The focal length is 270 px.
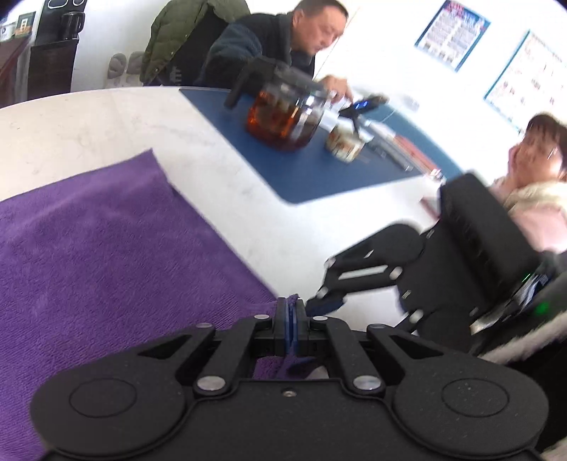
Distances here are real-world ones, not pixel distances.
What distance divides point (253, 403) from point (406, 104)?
9.898 ft

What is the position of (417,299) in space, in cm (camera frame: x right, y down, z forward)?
(9.6, 4.4, 17.9)

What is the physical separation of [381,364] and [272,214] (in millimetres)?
269

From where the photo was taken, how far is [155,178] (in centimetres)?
26.0

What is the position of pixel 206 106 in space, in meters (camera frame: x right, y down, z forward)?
(-0.165, -0.268, 0.459)

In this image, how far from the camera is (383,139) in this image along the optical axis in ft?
3.42

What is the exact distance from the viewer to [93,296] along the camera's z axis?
156 millimetres

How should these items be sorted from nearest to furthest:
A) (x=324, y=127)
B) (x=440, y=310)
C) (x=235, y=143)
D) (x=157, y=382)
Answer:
(x=157, y=382) → (x=440, y=310) → (x=235, y=143) → (x=324, y=127)

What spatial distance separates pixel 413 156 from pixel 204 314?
1.23 meters

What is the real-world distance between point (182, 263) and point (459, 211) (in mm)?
222

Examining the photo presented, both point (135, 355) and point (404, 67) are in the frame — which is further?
point (404, 67)

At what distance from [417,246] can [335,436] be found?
193 millimetres

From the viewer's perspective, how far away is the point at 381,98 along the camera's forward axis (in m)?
0.65

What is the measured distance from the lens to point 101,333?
144 millimetres

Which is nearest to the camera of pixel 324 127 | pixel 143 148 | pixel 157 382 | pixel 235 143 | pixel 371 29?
pixel 157 382

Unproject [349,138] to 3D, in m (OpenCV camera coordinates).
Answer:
(0.134, -0.227, 0.544)

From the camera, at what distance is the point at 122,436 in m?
0.03

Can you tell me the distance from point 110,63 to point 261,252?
6.131 ft

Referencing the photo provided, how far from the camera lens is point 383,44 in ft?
7.20

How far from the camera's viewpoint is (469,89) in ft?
6.15

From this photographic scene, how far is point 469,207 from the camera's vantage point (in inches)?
5.56

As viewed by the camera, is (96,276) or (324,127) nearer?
(96,276)
